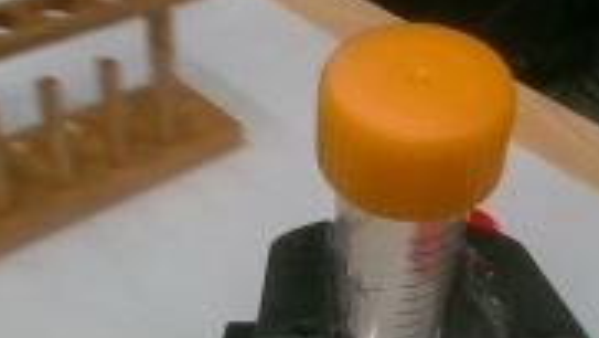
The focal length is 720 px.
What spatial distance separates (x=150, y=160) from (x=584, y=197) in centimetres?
23.9

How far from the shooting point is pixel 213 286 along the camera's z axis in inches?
12.89

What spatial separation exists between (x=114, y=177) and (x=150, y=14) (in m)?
0.082

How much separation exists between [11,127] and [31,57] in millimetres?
77

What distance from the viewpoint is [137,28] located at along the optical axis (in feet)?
1.703

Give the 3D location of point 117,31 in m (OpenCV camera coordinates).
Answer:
(-0.125, -0.093, 0.511)

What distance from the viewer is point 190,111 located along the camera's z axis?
0.414m

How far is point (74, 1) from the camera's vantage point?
1.166ft

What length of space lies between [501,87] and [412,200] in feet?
0.041

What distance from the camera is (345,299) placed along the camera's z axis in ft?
0.285

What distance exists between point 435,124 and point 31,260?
1.016 ft

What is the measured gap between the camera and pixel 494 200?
1.286 ft

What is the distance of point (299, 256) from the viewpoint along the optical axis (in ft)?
0.306

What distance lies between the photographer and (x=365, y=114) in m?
0.060

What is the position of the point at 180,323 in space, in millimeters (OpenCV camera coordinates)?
(-52, 67, 309)

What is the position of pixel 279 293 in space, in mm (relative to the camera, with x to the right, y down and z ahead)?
(-2, 15, 84)

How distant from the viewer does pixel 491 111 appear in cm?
6.1
